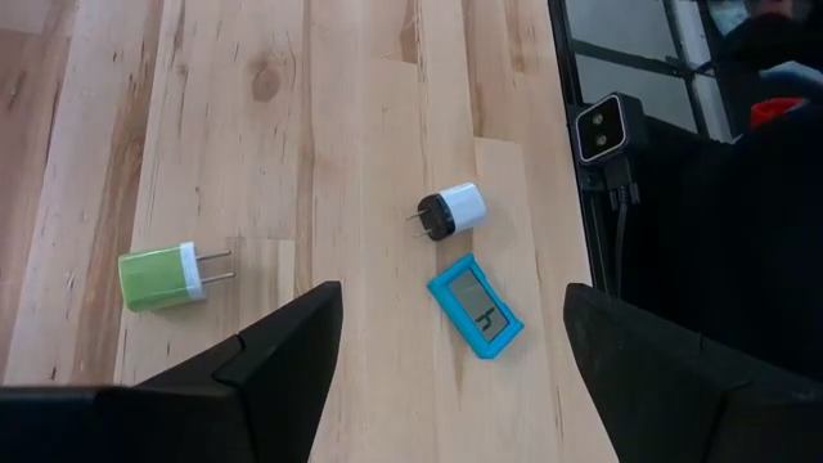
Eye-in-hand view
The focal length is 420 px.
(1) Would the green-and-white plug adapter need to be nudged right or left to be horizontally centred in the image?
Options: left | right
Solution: right
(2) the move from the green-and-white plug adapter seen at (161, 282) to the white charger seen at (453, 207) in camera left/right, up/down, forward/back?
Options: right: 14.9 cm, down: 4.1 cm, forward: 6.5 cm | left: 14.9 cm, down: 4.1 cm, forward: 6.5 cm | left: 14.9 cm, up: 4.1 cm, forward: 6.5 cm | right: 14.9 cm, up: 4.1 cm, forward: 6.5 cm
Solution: right: 14.9 cm, up: 4.1 cm, forward: 6.5 cm
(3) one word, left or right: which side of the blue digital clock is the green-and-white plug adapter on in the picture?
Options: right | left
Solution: left
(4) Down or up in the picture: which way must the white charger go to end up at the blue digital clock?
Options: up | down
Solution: down
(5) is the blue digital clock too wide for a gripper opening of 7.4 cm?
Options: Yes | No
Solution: No
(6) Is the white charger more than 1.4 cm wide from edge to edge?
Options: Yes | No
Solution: Yes
